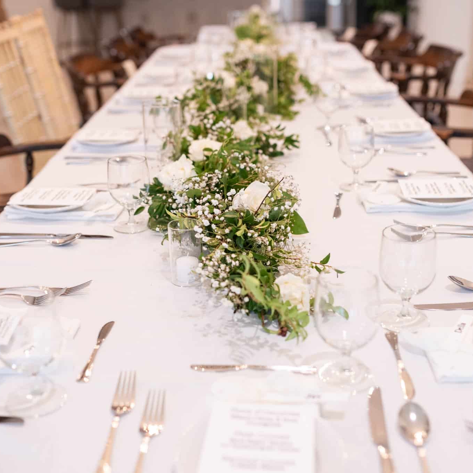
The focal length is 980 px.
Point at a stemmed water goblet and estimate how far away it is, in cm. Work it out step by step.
Pixel: (346, 322)
Endpoints: (346, 268), (346, 387)
Size in the image = 387 - 268 = 119 px
Physical size: about 15.5 cm
Distance from the camera = focal length * physical size / size in the image = 980 * 15.5 / 119 = 127.6 cm
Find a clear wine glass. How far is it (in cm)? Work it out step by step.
Pixel: (28, 347)
Endpoints: (19, 287), (36, 416)
Size in the image = sqrt((36 - 19)^2 + (416 - 287)^2) = 130 px
Physical size: about 17.0 cm
Distance from the camera = focal length * physical size / size in the image = 980 * 17.0 / 130 = 128.2 cm
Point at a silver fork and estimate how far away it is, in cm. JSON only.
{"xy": [23, 296], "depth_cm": 139.7}
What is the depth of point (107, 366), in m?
1.358
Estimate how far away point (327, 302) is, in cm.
126.5
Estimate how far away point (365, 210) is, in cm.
186.7
